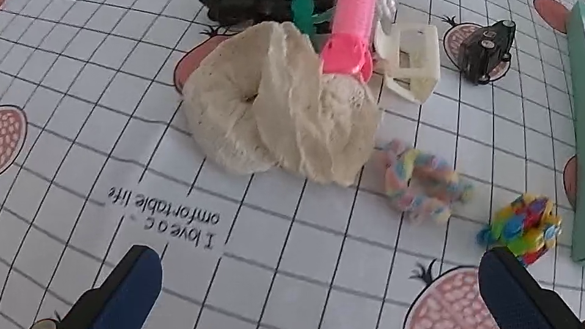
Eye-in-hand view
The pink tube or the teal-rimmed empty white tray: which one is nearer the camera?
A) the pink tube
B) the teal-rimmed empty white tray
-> A)
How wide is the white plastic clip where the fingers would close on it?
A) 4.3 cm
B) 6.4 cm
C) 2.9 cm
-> A)
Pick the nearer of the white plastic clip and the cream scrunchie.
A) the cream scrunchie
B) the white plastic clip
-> A)
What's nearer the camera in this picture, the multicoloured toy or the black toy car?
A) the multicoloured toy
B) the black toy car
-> A)
